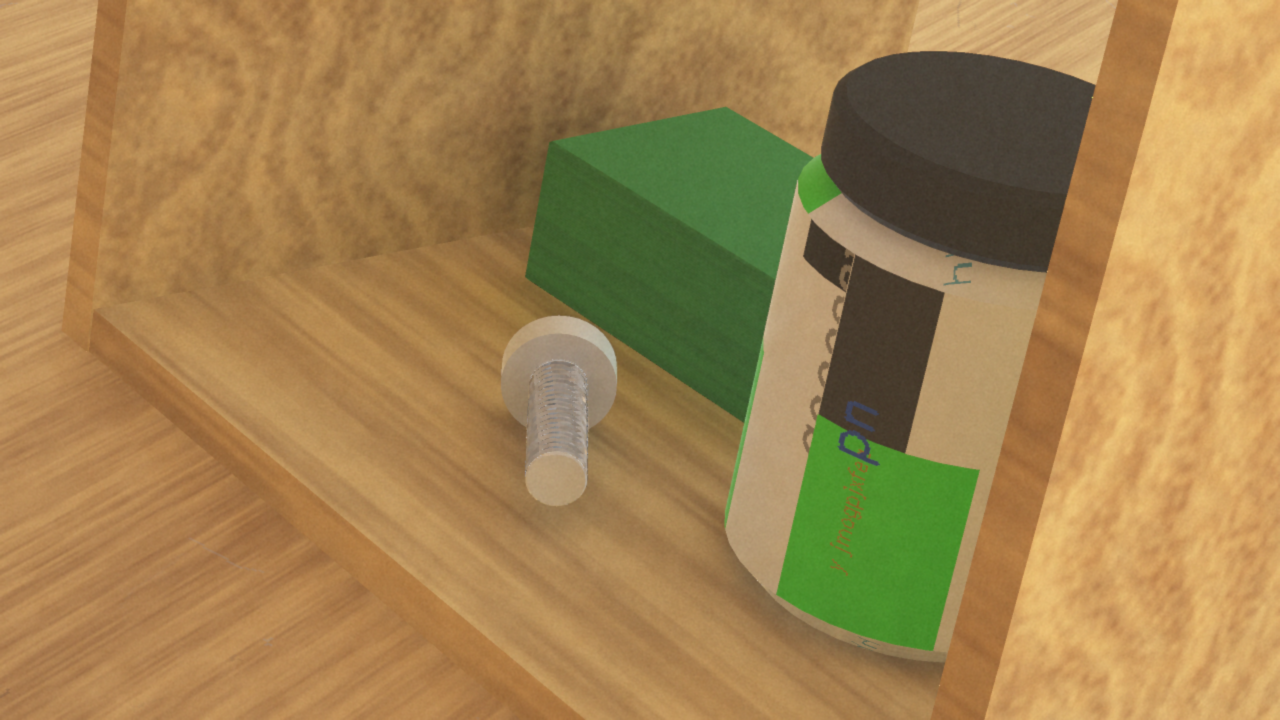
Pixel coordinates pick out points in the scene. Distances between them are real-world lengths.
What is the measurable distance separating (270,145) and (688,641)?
152 mm

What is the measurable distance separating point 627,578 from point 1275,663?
127 mm

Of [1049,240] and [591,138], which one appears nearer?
[1049,240]

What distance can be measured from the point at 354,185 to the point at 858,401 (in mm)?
161

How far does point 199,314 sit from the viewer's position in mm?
673

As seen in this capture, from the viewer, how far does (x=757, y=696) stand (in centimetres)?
58.2

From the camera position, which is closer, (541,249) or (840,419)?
(840,419)

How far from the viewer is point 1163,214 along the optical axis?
1.508 ft

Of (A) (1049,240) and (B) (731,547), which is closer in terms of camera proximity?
(A) (1049,240)

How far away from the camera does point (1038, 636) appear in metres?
0.49

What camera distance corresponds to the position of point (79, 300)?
66.9 cm

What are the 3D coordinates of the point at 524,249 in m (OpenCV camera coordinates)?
(-0.025, -0.024, 0.728)

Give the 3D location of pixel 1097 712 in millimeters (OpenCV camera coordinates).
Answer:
(71, 55, 511)

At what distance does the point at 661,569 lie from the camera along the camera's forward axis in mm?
615

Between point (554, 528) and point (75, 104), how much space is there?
0.21 m

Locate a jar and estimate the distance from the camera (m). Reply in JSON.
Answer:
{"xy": [901, 340], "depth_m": 0.570}

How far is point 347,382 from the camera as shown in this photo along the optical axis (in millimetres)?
658

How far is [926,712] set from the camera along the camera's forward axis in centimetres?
58.7
